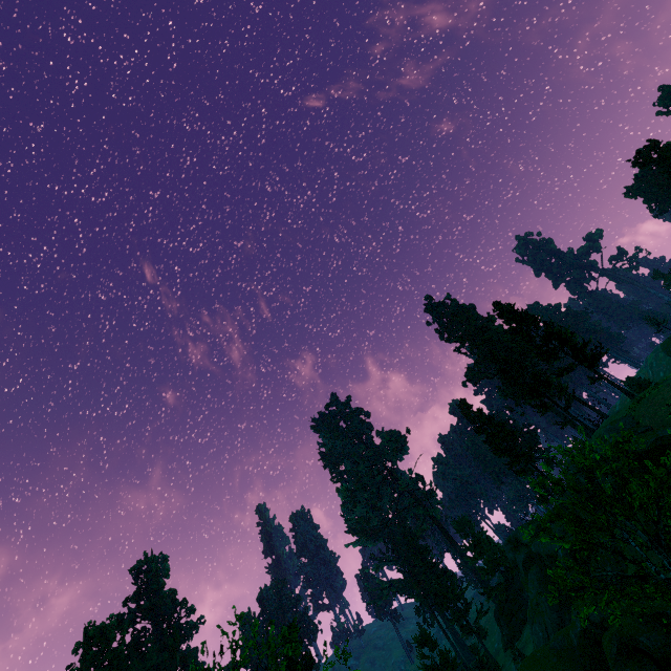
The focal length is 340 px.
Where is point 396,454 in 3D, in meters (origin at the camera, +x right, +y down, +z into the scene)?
(14.56, 28.24, 79.62)

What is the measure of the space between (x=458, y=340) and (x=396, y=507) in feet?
137

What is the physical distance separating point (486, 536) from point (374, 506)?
27132mm

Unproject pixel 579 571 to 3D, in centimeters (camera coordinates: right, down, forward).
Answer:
(1030, 999, 1417)

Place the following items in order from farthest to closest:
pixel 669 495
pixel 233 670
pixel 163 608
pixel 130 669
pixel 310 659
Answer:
pixel 163 608 > pixel 130 669 > pixel 310 659 > pixel 233 670 > pixel 669 495

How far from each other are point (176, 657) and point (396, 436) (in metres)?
58.8

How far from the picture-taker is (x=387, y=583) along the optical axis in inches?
2928

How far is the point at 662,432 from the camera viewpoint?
24219mm

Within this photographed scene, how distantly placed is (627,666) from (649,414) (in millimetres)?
16591

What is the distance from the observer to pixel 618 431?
27.9 meters

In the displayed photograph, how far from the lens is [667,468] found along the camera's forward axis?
2367cm

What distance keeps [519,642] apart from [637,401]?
165 feet

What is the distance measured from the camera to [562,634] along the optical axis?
26.2m

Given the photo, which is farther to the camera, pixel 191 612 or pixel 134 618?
pixel 191 612

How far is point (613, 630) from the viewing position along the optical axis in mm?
20750

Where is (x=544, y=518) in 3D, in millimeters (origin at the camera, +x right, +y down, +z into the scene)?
(9317, 8150, 14945)

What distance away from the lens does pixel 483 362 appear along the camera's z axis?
210 feet

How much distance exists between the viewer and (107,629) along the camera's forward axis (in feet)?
204

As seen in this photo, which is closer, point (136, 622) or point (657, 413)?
point (657, 413)

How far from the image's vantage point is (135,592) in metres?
73.4

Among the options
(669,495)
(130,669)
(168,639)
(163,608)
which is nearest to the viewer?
(669,495)

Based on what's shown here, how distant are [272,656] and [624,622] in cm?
2215

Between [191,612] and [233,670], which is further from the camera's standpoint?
[191,612]
